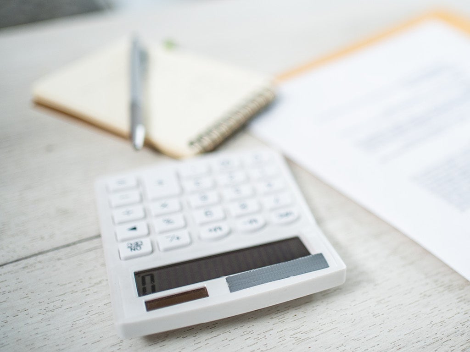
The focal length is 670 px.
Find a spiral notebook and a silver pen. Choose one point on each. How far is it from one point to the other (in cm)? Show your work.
Spiral notebook: pixel (170, 96), depth ≈ 41.4 cm
Silver pen: pixel (137, 95), depth ≈ 40.6 cm
Gap in the image plane ≈ 1.9 cm
Depth gap = 41.4 − 40.6 = 0.8 cm
Straight-line distance = √(gap in the image plane² + depth gap²) = √(1.9² + 0.8²) = 2.1 cm
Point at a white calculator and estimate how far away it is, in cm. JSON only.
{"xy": [209, 241], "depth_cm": 32.7}
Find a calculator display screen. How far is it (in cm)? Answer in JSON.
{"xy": [218, 265], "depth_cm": 31.6}
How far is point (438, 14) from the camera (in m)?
0.505
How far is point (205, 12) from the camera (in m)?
0.536
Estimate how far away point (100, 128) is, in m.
0.407
